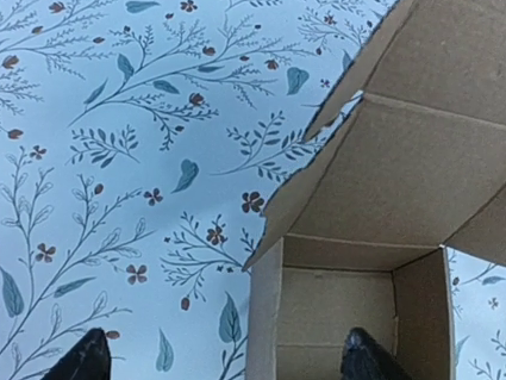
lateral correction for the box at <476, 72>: 3in to the right.
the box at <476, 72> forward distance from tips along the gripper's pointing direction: 2in.
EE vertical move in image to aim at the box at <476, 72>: Up.
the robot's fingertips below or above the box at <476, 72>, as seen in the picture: Below.
